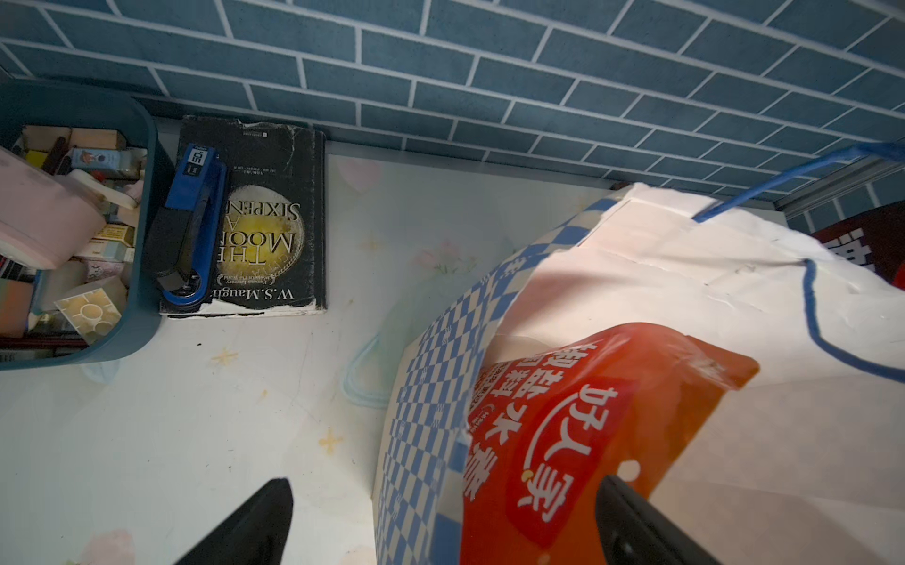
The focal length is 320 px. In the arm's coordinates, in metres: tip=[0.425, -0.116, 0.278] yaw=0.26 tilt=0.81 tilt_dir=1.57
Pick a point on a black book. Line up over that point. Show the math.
Black book: at (274, 220)
Where the gripper would land: (378, 431)
Gap right in the image ≈ -0.127 m
Gap up in the image ≈ 0.208 m
Image right, in the arm's axes = (cos(yaw), sin(yaw)) = (cos(0.26), sin(0.26)) = (0.966, 0.257)
Image up, in the arm's axes = (-sin(yaw), cos(yaw)) = (-0.257, 0.966)
Move = gap right · image right + gap up · image up = -0.127 · (0.966, 0.257) + 0.208 · (-0.257, 0.966) = (-0.176, 0.168) m
New position = tip + move = (0.425, -0.116) + (-0.176, 0.168) = (0.249, 0.052) m
Length of the move = √((-0.176)² + 0.168²) = 0.243 m
Already lined up (within 0.02 m)? 0.243 ≥ 0.02, so no
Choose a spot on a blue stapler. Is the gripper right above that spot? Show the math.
Blue stapler: at (190, 220)
Where the gripper would land: (378, 431)
Gap right in the image ≈ -0.181 m
Gap up in the image ≈ 0.173 m
Image right, in the arm's axes = (cos(yaw), sin(yaw)) = (cos(0.26), sin(0.26)) = (0.966, 0.257)
Image up, in the arm's axes = (-sin(yaw), cos(yaw)) = (-0.257, 0.966)
Move = gap right · image right + gap up · image up = -0.181 · (0.966, 0.257) + 0.173 · (-0.257, 0.966) = (-0.219, 0.121) m
New position = tip + move = (0.425, -0.116) + (-0.219, 0.121) = (0.206, 0.005) m
Length of the move = √((-0.219)² + 0.121²) = 0.250 m
Lined up (within 0.02 m)? 0.250 ≥ 0.02, so no
